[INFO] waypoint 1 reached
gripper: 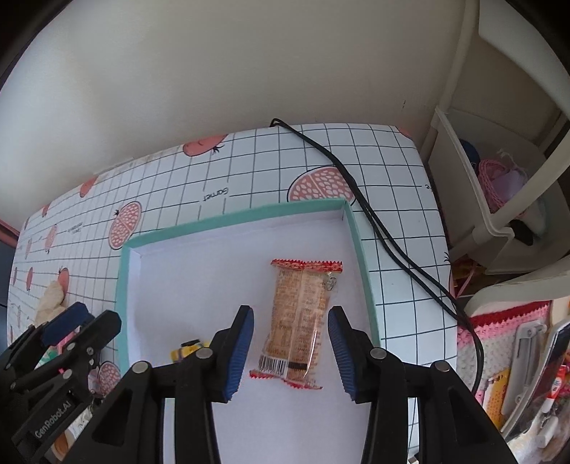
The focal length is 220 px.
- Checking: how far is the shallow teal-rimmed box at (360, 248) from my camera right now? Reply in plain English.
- The shallow teal-rimmed box at (360, 248) sits about 6.2 inches away.
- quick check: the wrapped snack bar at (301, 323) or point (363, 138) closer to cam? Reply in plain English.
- The wrapped snack bar at (301, 323), it seems.
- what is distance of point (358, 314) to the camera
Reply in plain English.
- 6.3 inches from the camera.
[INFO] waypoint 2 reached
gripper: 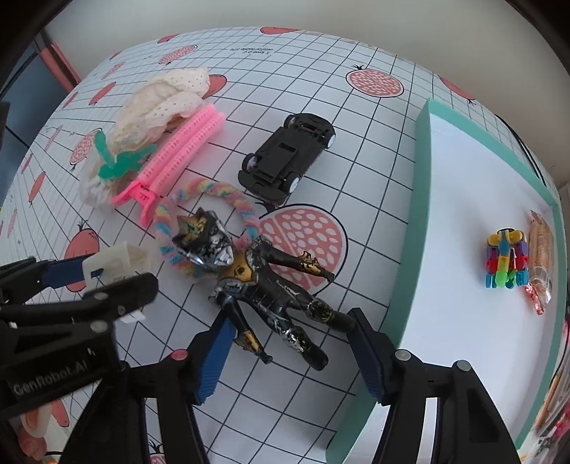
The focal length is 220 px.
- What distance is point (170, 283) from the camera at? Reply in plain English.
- Close to 5.2 inches.
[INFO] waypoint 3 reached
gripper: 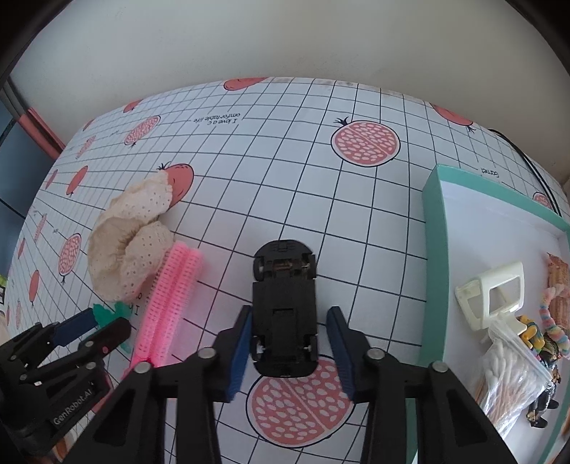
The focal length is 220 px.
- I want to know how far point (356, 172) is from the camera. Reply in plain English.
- Roughly 6.6 inches.
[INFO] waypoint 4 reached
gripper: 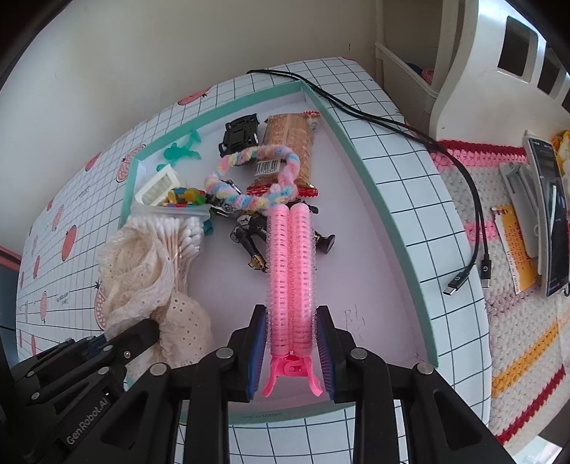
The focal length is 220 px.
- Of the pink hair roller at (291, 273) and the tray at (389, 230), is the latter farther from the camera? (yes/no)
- Yes.
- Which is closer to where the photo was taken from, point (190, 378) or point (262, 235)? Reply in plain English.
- Pretty sure it's point (190, 378).
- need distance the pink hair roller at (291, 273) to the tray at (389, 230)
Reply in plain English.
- Roughly 2.9 inches in a straight line.
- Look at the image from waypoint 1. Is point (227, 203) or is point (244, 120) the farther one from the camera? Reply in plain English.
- The farther one is point (244, 120).
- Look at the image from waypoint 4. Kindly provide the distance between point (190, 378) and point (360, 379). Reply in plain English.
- I get 2.4 inches.
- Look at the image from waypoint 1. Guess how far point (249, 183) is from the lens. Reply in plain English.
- Its depth is about 9.2 inches.
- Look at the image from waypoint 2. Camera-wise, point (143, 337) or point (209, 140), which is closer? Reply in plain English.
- Going with point (143, 337).
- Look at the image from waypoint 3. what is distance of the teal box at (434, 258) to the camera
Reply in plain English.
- The camera is 4.6 inches from the teal box at (434, 258).
